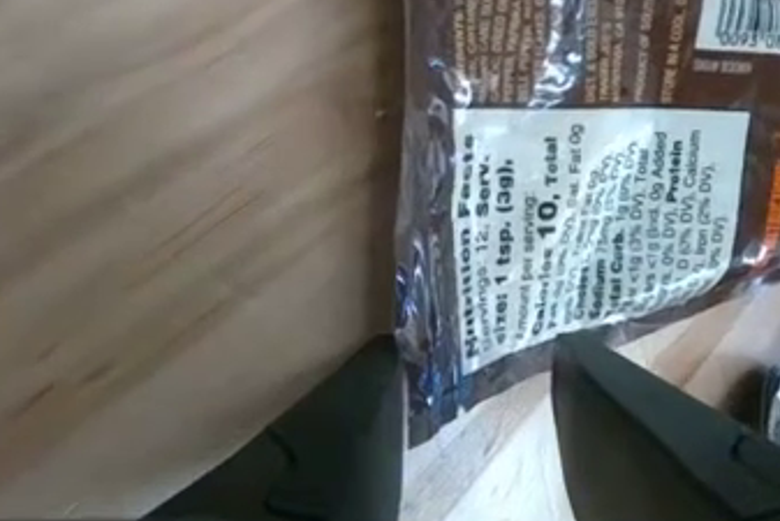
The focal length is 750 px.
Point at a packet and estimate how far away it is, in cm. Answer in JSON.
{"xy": [674, 123], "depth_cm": 13.2}
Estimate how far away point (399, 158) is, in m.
0.11
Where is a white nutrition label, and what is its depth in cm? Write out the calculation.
Pixel: (595, 188)
Edges: (599, 107), (603, 322)
Apparent size = sqrt((603 - 599)^2 + (322 - 107)^2) = 215 px
Physical size ≈ 4.0 cm
Depth = focal length * physical size / apparent size = 750 * 4.0 / 215 = 14.0 cm
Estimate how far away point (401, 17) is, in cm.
10.2
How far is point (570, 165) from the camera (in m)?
0.12
